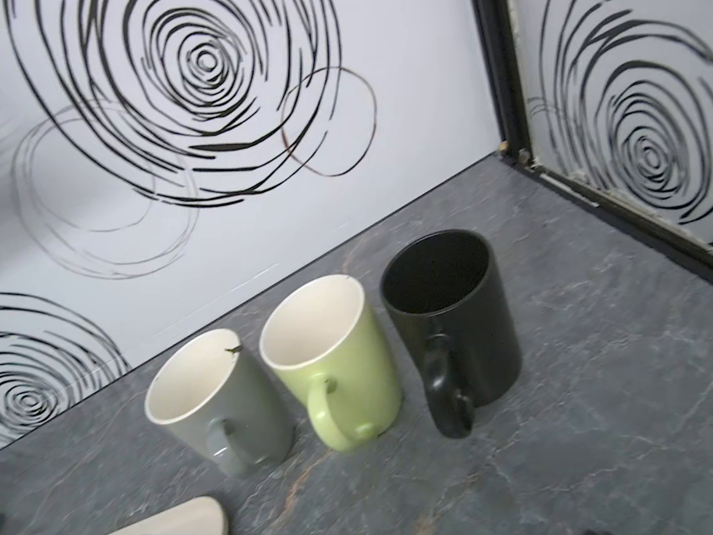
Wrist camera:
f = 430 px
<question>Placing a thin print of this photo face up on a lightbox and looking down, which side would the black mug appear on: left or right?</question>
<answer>right</answer>
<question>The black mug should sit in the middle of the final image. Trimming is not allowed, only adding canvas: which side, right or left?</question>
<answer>right</answer>
